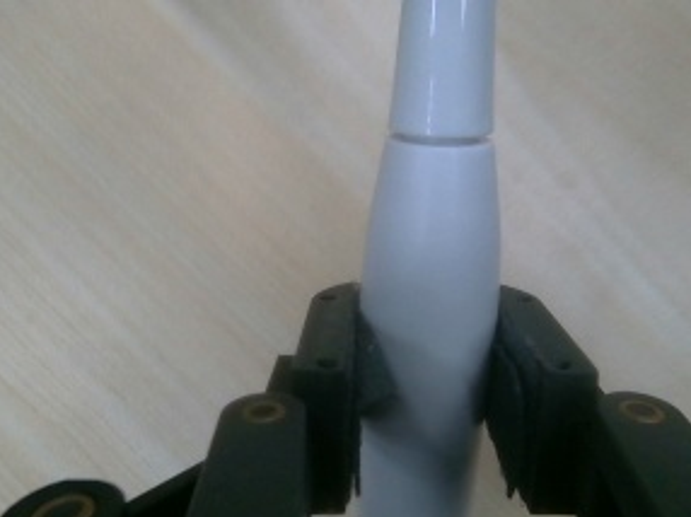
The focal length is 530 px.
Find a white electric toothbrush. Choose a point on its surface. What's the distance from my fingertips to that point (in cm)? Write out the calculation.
Where the fingertips would meet: pixel (412, 320), depth ≈ 11.2 cm
White electric toothbrush: pixel (431, 281), depth ≈ 8.3 cm
Forward = object depth − fingertip depth = 8.3 − 11.2 = -2.9 cm
Right of the fingertips ≈ 0.1 cm
Down from the fingertips ≈ -0.8 cm
Total distance = √(forward² + right² + down²) = √((-2.9)² + 0.1² + (-0.8)²) = 3.0 cm
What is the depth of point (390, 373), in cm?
8.9
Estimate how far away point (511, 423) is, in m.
0.082
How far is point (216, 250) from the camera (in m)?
0.160
